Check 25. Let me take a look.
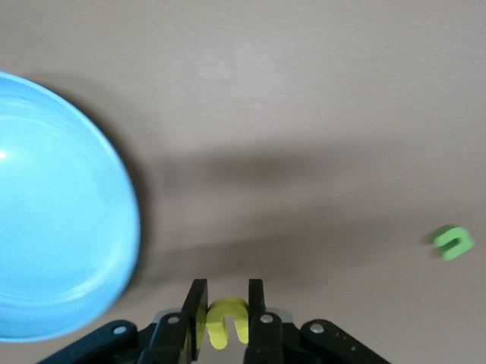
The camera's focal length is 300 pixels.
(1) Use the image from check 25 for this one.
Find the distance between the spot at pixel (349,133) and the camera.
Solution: 21.4 centimeters
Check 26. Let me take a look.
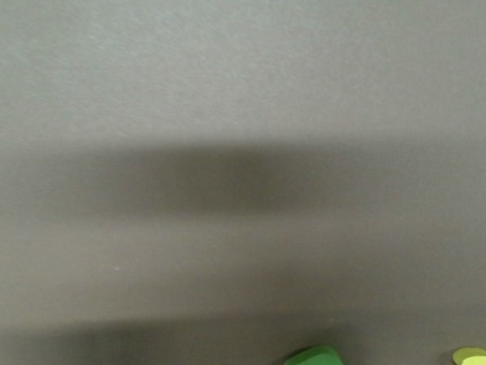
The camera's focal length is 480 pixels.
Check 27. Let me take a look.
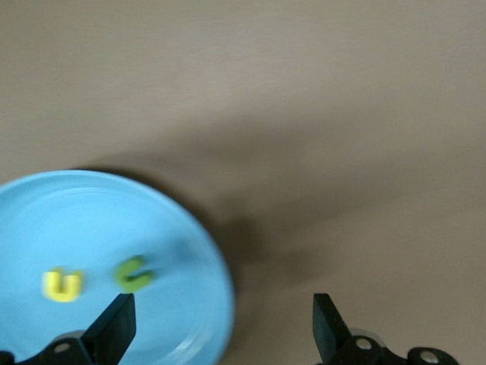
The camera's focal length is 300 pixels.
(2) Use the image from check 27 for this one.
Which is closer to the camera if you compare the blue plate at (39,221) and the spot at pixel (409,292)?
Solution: The blue plate at (39,221)
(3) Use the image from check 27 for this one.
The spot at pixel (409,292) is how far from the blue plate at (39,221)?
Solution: 28.8 centimeters
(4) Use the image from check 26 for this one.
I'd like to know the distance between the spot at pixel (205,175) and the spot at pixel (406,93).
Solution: 8.6 centimeters
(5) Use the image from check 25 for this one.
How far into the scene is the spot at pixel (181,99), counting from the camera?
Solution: 20.9 centimeters
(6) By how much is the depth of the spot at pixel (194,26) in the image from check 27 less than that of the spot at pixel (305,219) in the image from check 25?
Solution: 3.3 centimeters
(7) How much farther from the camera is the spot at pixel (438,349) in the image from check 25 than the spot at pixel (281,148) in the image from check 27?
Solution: 3.7 centimeters
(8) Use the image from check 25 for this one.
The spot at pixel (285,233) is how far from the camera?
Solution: 23.0 centimeters
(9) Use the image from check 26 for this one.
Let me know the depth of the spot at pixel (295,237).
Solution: 20.2 centimeters
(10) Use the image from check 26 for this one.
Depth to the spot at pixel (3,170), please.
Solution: 18.8 centimeters
